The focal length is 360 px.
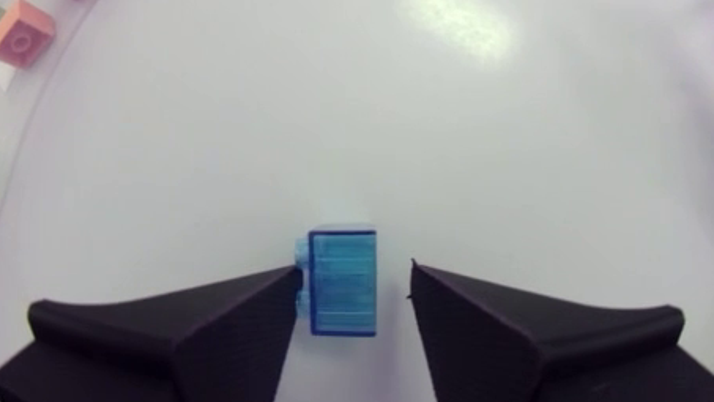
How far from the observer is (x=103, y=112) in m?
0.13

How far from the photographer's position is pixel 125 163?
13.2cm

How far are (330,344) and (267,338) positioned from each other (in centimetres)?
5.7

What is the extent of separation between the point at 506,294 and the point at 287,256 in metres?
0.08

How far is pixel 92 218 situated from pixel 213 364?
130mm

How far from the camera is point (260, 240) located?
130 mm

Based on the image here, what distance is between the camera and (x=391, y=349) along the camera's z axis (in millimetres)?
129

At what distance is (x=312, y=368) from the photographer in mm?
130

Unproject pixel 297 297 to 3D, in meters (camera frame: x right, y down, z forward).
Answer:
(-0.019, 0.030, 0.108)

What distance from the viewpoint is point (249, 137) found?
5.12 inches

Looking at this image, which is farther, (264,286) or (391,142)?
(391,142)

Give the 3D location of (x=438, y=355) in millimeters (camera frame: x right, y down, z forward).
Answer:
(20, 39, 82)

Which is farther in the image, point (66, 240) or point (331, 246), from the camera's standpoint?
point (66, 240)

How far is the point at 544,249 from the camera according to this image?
127 millimetres

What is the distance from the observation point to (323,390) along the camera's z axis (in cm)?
12.9

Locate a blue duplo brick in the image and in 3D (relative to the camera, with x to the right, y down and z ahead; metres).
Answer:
(344,282), at (-0.004, 0.025, 0.107)

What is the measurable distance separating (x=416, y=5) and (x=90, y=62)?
0.522 ft

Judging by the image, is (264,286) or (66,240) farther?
(66,240)
